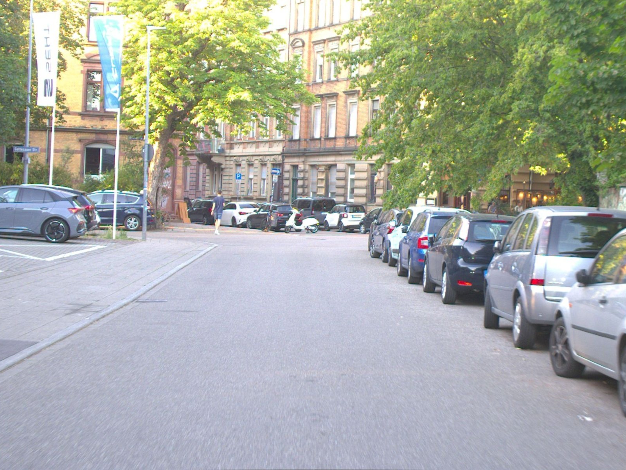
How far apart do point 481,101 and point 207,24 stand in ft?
81.6

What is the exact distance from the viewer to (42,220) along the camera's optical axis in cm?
3775

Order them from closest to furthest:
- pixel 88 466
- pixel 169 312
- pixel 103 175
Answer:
pixel 88 466, pixel 169 312, pixel 103 175

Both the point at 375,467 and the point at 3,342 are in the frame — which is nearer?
the point at 375,467

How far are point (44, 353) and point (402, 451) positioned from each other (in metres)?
6.04

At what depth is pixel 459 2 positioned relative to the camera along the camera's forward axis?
32.8 meters

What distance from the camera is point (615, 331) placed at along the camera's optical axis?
1064cm

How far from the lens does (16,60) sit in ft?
152

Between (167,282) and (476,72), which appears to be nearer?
(167,282)

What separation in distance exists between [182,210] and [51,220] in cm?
2257

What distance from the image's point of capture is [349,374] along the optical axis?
11.9 metres

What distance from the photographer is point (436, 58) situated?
3196 centimetres

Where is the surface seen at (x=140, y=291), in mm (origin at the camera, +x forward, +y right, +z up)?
(22307, -2866, -938)

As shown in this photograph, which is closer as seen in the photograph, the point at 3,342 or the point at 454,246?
the point at 3,342

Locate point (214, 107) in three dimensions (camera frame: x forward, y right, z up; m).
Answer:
(56.92, -4.17, 5.36)

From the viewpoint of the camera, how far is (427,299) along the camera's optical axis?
22.5 meters

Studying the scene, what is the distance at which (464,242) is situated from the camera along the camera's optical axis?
21538mm

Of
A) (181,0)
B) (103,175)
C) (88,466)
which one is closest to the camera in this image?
(88,466)

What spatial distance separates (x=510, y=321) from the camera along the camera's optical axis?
57.0 ft

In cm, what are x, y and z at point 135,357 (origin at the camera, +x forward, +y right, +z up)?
(1300, -172, -118)

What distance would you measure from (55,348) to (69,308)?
4.38m

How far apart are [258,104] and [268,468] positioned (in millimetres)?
56238

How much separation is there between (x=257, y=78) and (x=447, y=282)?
3336cm
